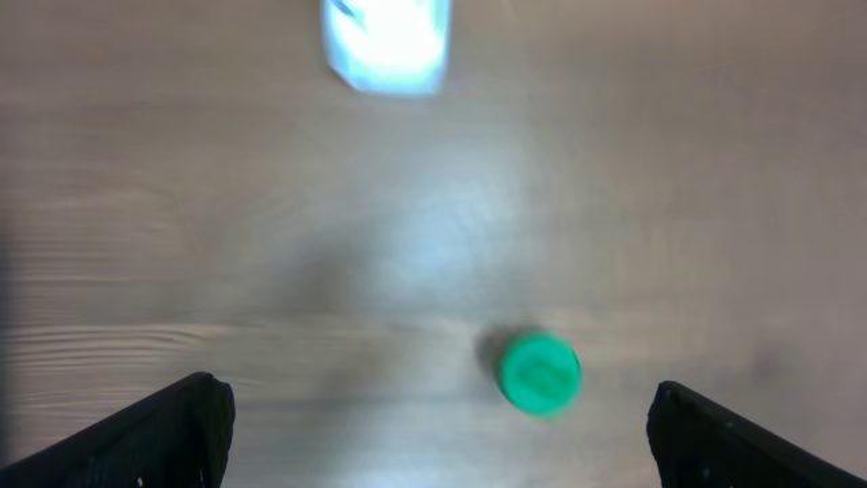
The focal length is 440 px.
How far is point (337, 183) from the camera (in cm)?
43.1
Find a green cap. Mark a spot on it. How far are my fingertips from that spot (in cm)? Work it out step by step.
Where the fingertips would meet: pixel (430, 401), depth ≈ 9.5 cm
Green cap: pixel (539, 365), depth ≈ 35.6 cm
Ahead = object depth - fingertip depth = 35.6 - 9.5 = 26.1 cm
Right of the fingertips ≈ 8.6 cm
Down from the fingertips ≈ 6.3 cm
Straight-line distance = √(ahead² + right² + down²) = √(26.1² + 8.6² + 6.3²) = 28.2 cm
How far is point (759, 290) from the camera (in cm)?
48.3
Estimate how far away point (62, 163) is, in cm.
39.8
